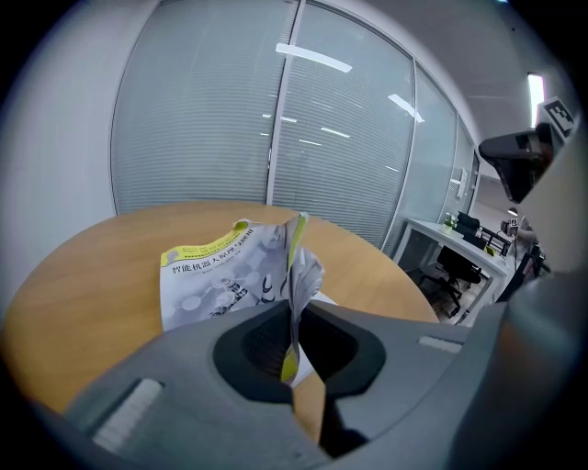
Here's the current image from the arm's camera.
### Range to point [311, 128]?
It's 27.1 in away.

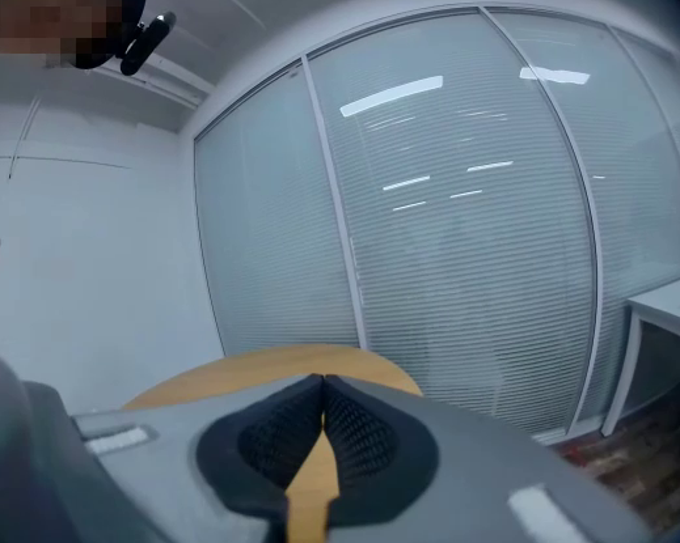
### Range to point [233, 296]?
It's 46.9 in away.

